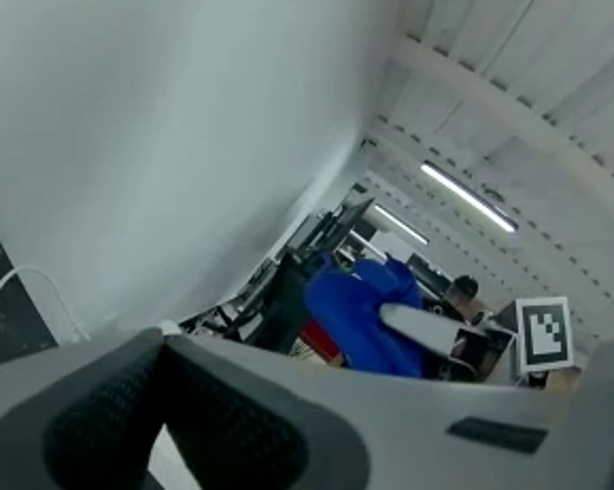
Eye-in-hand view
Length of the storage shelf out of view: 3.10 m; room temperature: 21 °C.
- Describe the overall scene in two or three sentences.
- The view is tilted inside a room with a pale, ribbed ceiling and long strip lights, and a large plain white surface fills the upper left. Assorted equipment and a bright blue item are clustered in the background, near a box bearing a black-and-white square marker. Dark gripper fingers show at the bottom of the frame.
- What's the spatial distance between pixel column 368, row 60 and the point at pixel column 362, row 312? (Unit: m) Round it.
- 3.0 m
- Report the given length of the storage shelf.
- 3.10 m
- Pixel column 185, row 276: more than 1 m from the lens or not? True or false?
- True
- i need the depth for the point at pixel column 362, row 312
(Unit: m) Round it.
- 0.3 m
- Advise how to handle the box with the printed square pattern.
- Grip its edges, keeping the pattern uncovered.
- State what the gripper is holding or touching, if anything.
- The gripper does not appear to be holding anything.
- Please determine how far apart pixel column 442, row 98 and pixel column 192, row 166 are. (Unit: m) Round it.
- 4.1 m
